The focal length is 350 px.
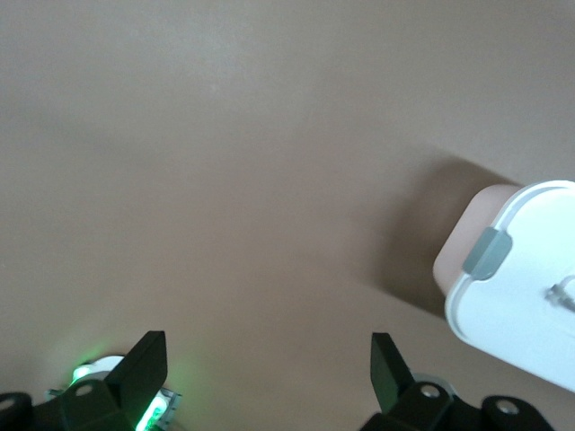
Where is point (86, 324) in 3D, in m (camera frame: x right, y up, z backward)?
(-0.385, -0.199, -0.653)

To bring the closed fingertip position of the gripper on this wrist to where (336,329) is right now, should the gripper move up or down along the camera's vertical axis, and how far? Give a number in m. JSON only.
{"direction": "down", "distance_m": 0.140}

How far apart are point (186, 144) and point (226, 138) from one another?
0.220 feet

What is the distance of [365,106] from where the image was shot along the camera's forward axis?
1.764 feet

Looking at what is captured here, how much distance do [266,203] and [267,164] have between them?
6.4 cm

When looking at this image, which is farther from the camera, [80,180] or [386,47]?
[80,180]

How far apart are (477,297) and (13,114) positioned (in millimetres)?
749

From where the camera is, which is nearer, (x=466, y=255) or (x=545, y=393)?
(x=466, y=255)

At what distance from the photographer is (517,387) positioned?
64.9 cm

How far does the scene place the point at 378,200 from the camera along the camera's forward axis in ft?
1.880

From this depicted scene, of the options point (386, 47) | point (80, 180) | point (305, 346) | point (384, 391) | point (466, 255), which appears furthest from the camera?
point (305, 346)

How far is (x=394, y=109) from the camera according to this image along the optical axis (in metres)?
0.537

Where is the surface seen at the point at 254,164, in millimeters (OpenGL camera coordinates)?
(-58, 89, -566)

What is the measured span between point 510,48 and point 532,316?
0.383 m

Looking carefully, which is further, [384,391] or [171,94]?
[171,94]

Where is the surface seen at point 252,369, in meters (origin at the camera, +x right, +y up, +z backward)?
(-0.071, -0.287, -0.662)

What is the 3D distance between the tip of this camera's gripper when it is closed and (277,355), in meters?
0.525

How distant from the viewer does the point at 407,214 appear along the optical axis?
1.892 ft

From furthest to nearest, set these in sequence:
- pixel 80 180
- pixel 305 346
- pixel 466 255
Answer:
pixel 305 346 > pixel 80 180 > pixel 466 255

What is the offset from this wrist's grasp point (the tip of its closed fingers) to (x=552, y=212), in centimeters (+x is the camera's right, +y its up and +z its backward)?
(32.3, 7.1, -24.7)

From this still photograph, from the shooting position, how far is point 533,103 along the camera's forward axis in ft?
1.727

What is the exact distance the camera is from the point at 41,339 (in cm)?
66.5

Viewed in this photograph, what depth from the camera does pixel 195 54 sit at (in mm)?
528

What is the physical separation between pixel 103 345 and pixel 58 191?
30.0cm

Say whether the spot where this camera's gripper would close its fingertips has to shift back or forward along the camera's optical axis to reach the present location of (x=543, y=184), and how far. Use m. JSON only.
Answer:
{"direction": "forward", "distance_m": 0.244}

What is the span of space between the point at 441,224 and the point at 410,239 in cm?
5.6

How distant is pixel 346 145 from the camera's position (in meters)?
0.553
